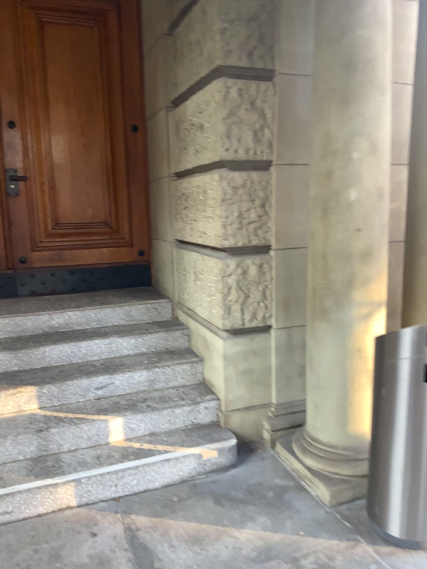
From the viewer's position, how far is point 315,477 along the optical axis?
2.56m

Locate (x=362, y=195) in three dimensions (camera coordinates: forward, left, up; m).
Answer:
(2.34, -0.74, 0.41)

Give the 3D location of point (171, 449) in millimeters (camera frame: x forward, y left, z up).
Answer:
(2729, 239, -987)

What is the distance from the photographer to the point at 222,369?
9.71ft

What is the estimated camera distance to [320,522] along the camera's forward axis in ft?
7.48

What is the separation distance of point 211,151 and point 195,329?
125 centimetres

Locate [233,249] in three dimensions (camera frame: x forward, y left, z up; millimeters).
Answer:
(2852, -126, 177)

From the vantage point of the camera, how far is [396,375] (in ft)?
6.63

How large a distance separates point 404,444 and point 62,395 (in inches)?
78.5

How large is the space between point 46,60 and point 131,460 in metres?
3.17

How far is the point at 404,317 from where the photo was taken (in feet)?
10.7

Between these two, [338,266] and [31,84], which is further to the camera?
[31,84]

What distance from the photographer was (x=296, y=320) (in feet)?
9.95

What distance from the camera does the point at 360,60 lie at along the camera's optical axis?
2252 millimetres

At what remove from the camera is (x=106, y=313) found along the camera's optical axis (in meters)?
3.67

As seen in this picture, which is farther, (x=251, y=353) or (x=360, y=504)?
(x=251, y=353)

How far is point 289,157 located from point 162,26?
5.12ft

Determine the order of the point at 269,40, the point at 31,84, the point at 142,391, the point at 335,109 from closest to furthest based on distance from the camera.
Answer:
the point at 335,109, the point at 269,40, the point at 142,391, the point at 31,84

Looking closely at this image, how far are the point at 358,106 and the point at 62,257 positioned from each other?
2782 mm

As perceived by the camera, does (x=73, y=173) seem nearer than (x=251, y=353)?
No

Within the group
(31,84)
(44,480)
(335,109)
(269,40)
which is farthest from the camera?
(31,84)

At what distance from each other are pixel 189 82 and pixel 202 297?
1.43 metres

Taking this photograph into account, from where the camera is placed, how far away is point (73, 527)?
2.29 metres
